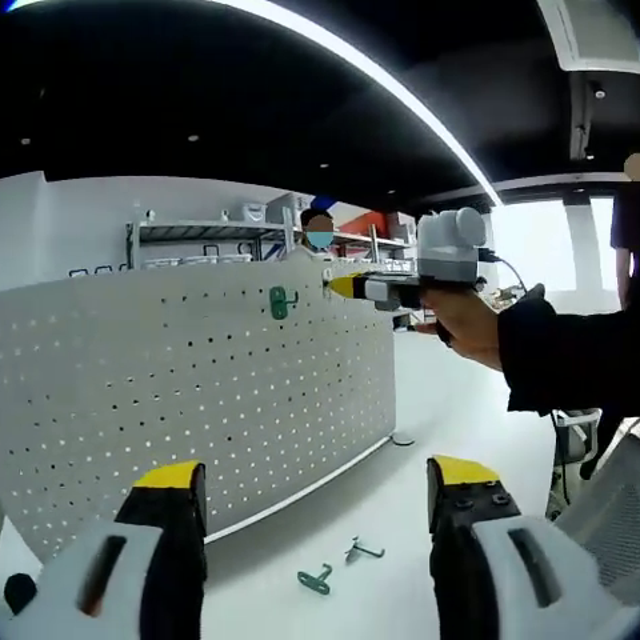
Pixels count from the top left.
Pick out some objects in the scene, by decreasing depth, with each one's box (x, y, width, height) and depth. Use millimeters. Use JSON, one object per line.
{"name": "metal shelf rack", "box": [127, 220, 284, 49], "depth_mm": 1989}
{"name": "green metal hook", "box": [269, 287, 30, 33], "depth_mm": 376}

